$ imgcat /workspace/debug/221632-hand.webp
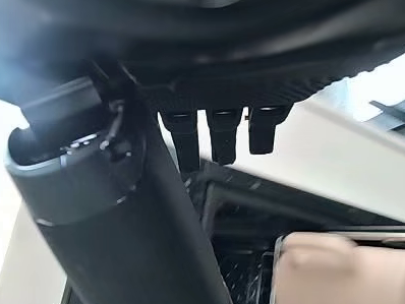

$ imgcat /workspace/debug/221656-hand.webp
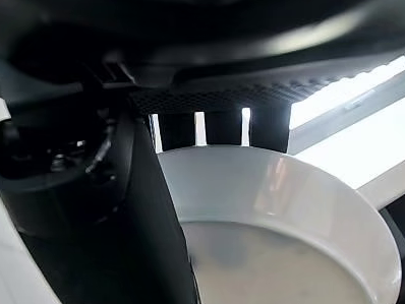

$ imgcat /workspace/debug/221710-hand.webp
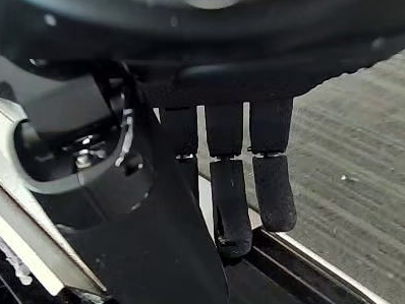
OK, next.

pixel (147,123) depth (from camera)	6.3 cm.
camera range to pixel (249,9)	4.8 cm.
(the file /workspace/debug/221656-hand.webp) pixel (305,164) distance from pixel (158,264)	9.2 cm.
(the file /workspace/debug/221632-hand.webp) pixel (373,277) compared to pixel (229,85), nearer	Pixel (229,85).
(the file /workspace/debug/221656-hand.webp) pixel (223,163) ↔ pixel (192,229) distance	3.2 cm.
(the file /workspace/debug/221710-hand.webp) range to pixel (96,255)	6.5 cm.
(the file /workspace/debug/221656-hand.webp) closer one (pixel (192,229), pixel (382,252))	Pixel (192,229).
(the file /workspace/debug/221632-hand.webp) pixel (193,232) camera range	6.9 cm.
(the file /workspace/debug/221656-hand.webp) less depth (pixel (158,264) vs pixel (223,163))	Pixel (158,264).
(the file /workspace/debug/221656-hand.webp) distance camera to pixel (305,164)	13.8 cm.
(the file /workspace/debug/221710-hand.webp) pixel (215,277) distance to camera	8.9 cm.
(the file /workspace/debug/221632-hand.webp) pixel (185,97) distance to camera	6.9 cm.
